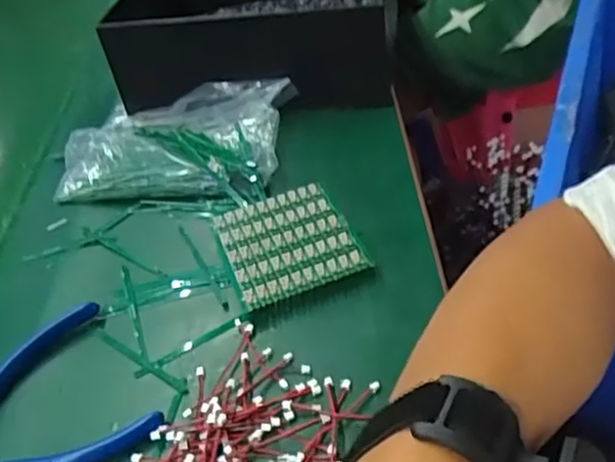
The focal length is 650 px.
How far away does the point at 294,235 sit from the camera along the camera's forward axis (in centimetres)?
41.0

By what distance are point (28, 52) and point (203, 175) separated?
961 millimetres

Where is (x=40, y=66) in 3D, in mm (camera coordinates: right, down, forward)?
(-524, -324, 1270)

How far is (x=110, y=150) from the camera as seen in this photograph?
50.2 cm

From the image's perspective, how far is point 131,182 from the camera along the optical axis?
1.603 ft

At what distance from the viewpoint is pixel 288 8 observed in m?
0.638

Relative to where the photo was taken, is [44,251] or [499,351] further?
[44,251]

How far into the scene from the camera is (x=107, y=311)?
1.325 feet

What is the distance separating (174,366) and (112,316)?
65 mm

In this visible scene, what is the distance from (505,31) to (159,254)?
0.771 m

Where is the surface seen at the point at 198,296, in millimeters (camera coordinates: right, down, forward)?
(-68, 40, 402)

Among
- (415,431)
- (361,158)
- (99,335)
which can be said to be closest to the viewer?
(415,431)

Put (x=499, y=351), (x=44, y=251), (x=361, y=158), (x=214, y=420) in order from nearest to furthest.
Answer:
(x=499, y=351)
(x=214, y=420)
(x=44, y=251)
(x=361, y=158)

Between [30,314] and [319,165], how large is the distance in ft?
0.798

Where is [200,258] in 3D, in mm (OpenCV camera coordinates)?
(-70, 18, 423)

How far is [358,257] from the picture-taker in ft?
1.270

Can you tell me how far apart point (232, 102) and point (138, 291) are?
0.627ft

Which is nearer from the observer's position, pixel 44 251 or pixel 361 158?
pixel 44 251

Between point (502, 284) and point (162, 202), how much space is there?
0.277 meters

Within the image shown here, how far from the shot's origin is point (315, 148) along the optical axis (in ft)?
1.725

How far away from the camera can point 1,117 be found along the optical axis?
1359 millimetres

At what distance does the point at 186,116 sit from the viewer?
55.1 cm

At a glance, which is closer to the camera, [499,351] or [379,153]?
[499,351]
